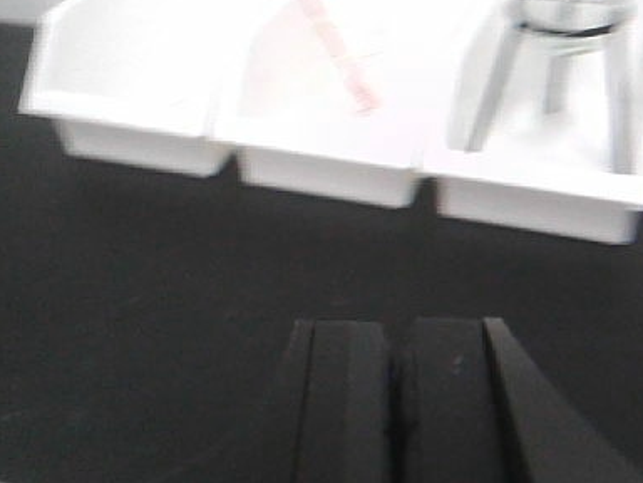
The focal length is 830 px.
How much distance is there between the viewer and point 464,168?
53.9 centimetres

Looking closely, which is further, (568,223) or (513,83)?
(513,83)

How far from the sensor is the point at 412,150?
0.550 meters

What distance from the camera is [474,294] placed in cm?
52.9

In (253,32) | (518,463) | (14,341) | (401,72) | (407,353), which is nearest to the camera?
(518,463)

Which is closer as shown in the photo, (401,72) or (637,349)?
(637,349)

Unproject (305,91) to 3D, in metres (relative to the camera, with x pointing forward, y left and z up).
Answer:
(0.689, 0.014, 0.126)

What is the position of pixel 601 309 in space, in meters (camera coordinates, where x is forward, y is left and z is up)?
(0.509, -0.174, -0.043)

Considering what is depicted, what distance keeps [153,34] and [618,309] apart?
1.544 ft

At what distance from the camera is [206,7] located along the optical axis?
0.787 meters

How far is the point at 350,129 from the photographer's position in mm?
692

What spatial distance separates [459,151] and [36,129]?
0.396 meters

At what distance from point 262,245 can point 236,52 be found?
14.0 cm

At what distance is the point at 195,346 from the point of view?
518 mm

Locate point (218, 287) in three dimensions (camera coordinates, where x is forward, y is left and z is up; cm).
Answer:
(55.7, 6.7, -3.0)

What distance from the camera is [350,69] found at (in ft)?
2.240

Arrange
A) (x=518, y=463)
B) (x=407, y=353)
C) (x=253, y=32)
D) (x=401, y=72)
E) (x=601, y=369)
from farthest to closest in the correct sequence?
(x=401, y=72) → (x=253, y=32) → (x=601, y=369) → (x=407, y=353) → (x=518, y=463)

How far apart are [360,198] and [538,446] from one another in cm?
52.9

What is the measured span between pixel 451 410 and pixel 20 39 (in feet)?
2.922

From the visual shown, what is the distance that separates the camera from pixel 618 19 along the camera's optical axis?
1.768 ft

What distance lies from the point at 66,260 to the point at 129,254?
0.142 ft

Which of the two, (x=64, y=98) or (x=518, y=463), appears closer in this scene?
(x=518, y=463)

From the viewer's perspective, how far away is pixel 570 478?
0.079 m
